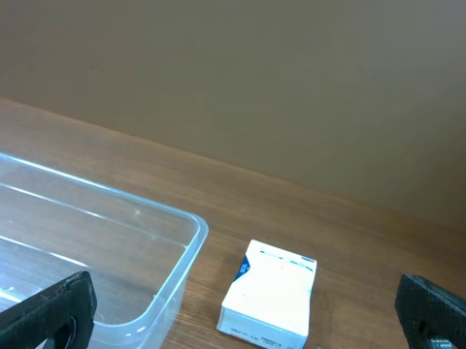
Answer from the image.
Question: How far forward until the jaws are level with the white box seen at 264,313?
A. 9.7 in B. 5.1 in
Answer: B

